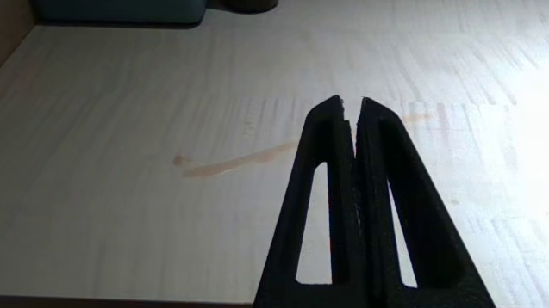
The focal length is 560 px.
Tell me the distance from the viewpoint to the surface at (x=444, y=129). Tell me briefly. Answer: Depth: 435 millimetres.
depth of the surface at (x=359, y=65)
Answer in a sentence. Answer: It's roughly 505 millimetres from the lens.
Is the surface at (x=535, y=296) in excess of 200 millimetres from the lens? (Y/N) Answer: Y
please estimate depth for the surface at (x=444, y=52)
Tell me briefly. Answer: Close to 528 millimetres.
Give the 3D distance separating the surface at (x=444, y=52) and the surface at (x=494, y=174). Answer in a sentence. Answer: It comes to 173 millimetres.
